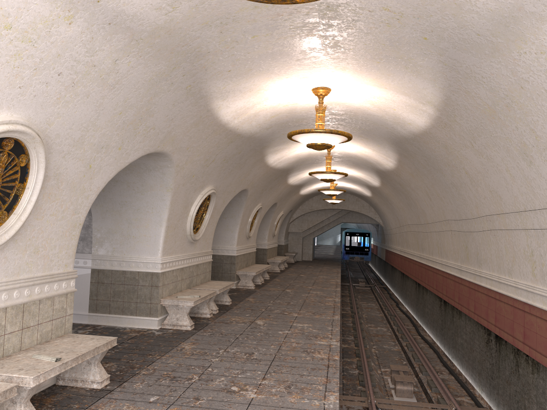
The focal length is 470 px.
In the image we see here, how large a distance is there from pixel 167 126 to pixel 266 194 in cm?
938

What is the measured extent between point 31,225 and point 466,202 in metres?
6.97

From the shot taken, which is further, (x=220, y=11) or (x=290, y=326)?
(x=290, y=326)

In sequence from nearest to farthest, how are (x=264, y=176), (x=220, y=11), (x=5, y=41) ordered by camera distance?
(x=5, y=41) < (x=220, y=11) < (x=264, y=176)

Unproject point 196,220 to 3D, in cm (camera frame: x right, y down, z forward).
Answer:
(-159, 32, 985)

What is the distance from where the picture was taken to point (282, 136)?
10.3 metres

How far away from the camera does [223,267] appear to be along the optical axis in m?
14.2

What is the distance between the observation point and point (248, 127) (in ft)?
28.1

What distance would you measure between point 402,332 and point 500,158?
341 inches

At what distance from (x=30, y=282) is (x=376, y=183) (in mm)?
13710

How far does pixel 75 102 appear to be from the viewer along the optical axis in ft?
14.6

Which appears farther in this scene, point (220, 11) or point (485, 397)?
point (485, 397)

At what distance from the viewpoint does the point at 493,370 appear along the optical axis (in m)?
7.91

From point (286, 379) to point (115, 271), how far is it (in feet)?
13.3

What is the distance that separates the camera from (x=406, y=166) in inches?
434

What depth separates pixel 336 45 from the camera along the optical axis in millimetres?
5586

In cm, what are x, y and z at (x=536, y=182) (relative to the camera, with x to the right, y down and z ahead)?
(300, -26, 540)

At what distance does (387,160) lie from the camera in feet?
39.0

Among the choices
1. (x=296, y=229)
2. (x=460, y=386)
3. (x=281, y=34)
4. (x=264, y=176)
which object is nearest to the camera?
(x=281, y=34)

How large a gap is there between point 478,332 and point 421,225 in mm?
5411

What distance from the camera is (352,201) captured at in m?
26.2

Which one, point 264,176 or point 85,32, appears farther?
point 264,176

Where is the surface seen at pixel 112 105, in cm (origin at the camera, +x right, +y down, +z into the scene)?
(-169, -105, 498)
